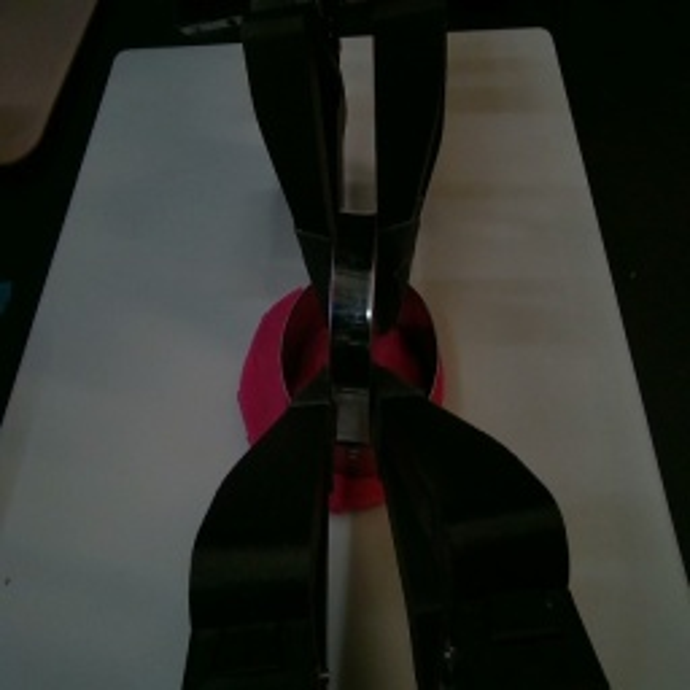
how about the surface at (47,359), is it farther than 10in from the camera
No.
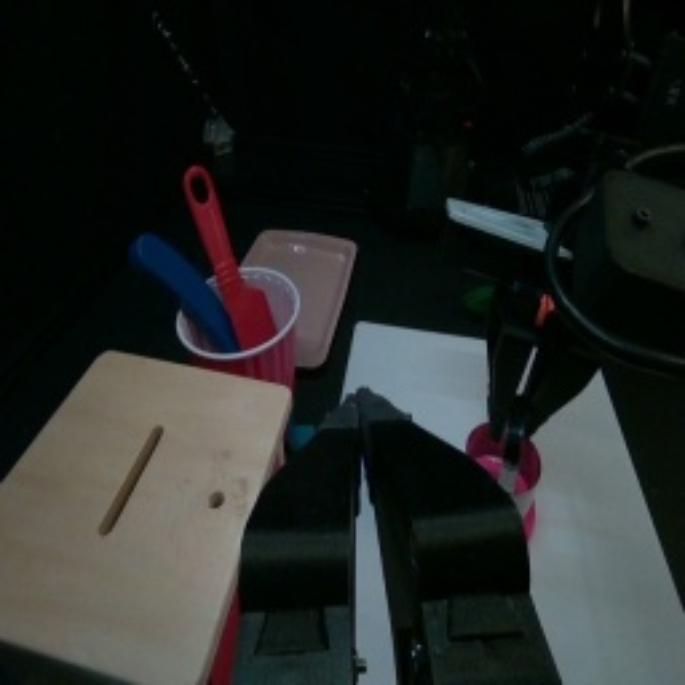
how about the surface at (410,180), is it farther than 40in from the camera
No.
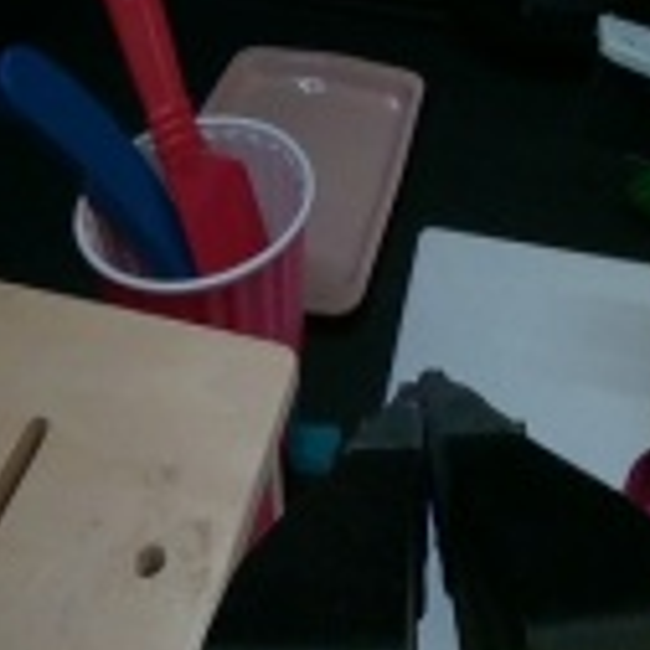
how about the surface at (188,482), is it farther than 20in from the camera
No.
